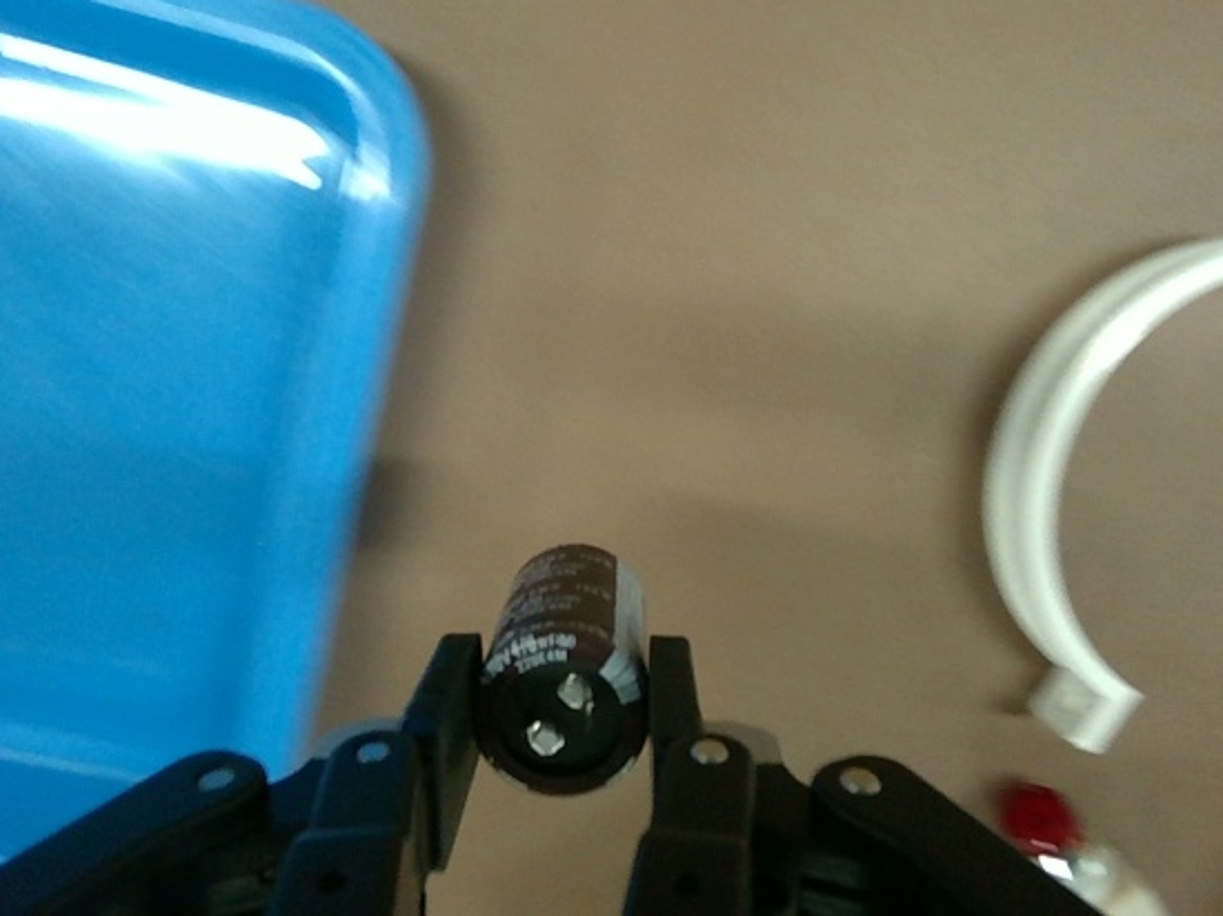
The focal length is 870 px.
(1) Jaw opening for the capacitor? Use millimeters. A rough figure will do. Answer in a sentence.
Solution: Measured across, the capacitor comes to 27 mm.
